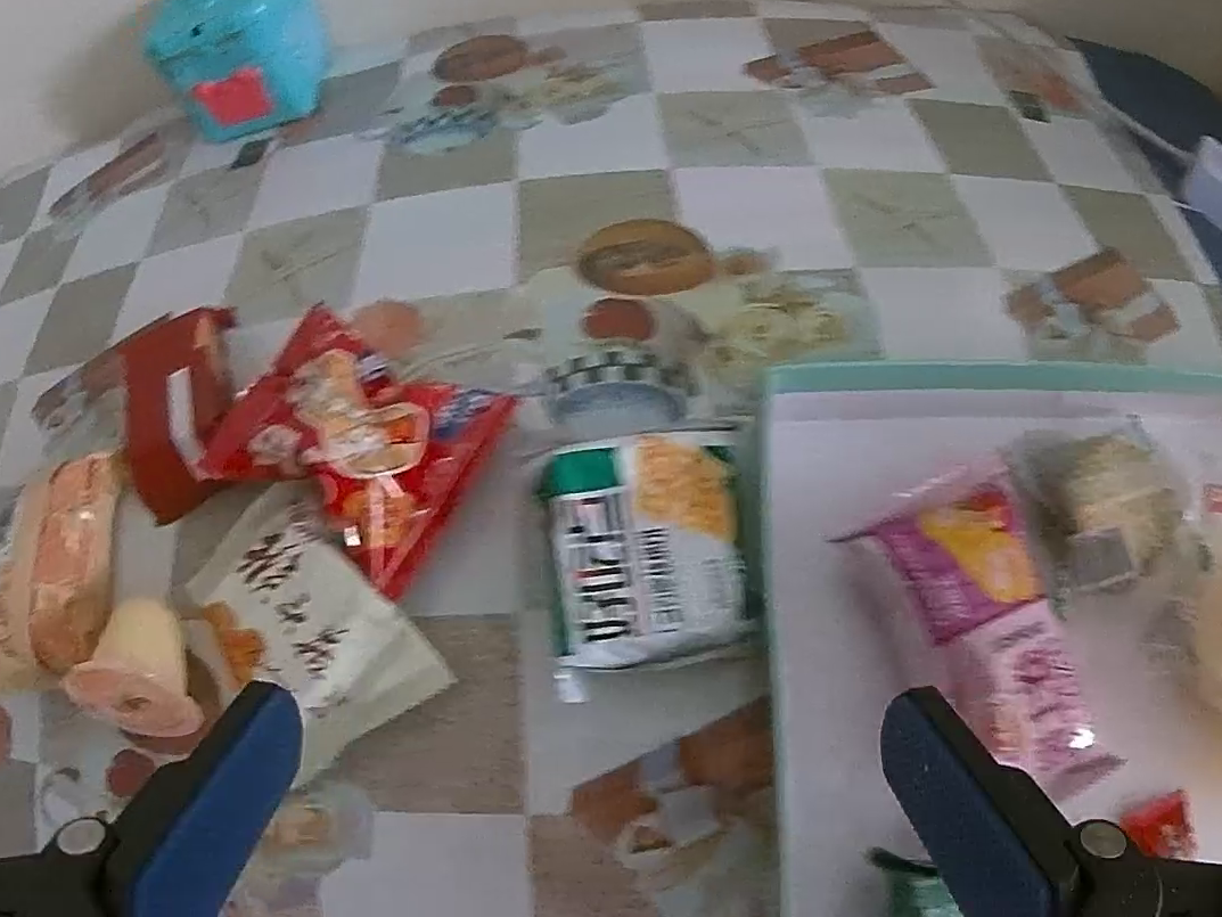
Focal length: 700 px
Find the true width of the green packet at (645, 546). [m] roughly 0.052 meters
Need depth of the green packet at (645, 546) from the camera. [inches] 7.5 inches, roughly.
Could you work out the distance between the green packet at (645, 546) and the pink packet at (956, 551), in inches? Roughly 3.4 inches.
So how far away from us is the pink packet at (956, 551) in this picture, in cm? The camera is 17.0 centimeters from the pink packet at (956, 551).
